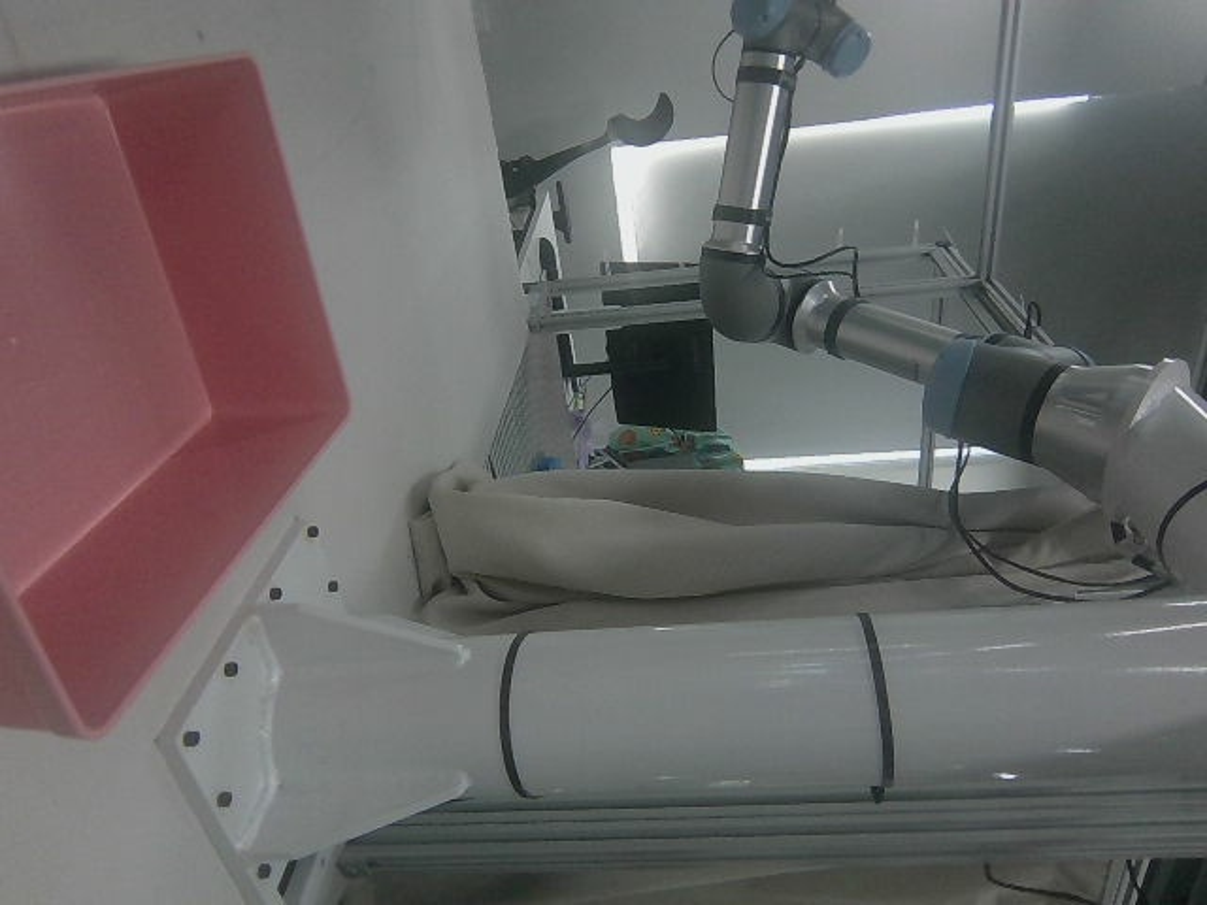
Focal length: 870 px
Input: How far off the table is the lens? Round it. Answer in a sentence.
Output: The lens's height over the table is 0.35 m.
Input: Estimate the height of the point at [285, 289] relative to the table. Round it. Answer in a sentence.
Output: Measured up from the table, the point at [285, 289] is at 0.08 m.
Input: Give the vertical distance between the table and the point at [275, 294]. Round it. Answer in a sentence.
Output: The point at [275, 294] is 0.07 m above the table.
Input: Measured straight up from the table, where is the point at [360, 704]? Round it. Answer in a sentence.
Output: Measured up from the table, the point at [360, 704] is at 0.09 m.
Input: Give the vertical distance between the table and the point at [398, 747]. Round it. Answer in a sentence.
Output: Measured up from the table, the point at [398, 747] is at 0.11 m.
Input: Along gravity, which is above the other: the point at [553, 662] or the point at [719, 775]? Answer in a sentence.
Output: The one that's higher is the point at [719, 775].
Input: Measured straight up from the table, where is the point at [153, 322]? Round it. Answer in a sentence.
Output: The point at [153, 322] is 0.00 m above the table.
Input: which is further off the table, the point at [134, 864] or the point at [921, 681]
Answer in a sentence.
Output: The one that's higher is the point at [921, 681].
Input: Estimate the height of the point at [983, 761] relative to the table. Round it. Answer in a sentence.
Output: Relative to the table, the height of the point at [983, 761] is 0.52 m.
